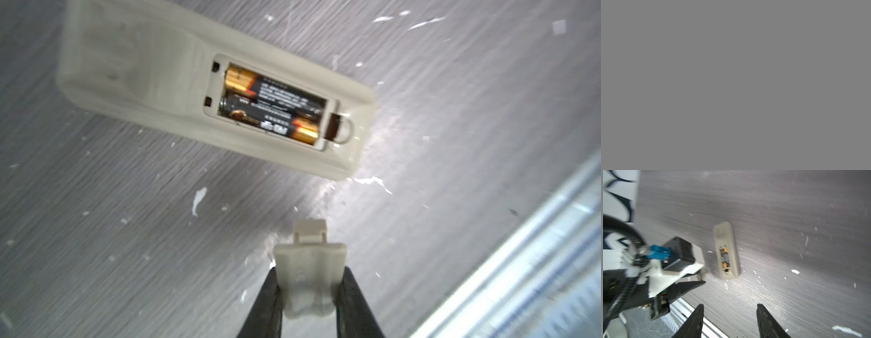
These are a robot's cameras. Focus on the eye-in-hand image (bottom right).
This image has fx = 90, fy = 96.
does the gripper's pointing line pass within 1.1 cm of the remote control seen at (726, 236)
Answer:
No.
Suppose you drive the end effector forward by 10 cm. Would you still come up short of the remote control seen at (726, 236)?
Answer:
Yes.
